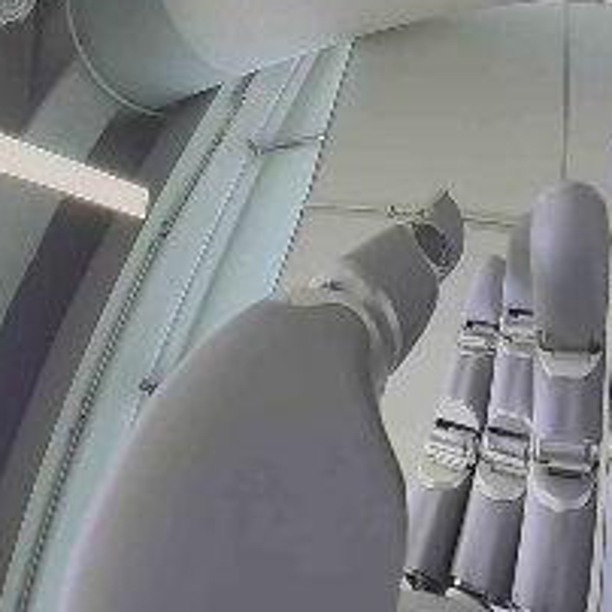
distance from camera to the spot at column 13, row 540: 147.0 centimeters
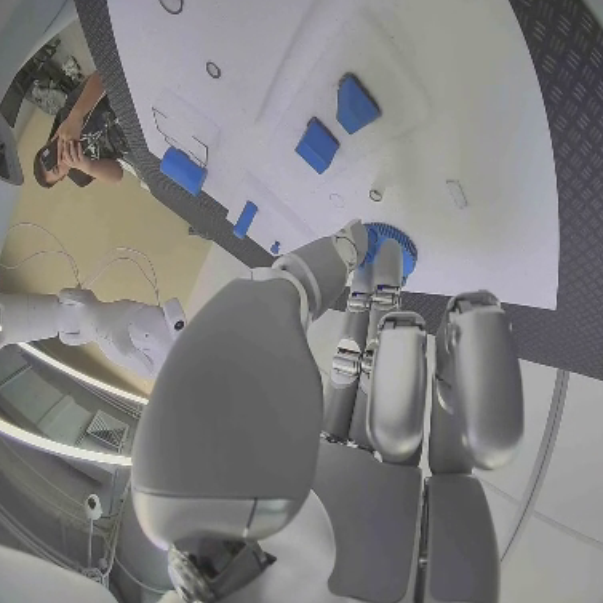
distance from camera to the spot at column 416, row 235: 16.3 centimeters
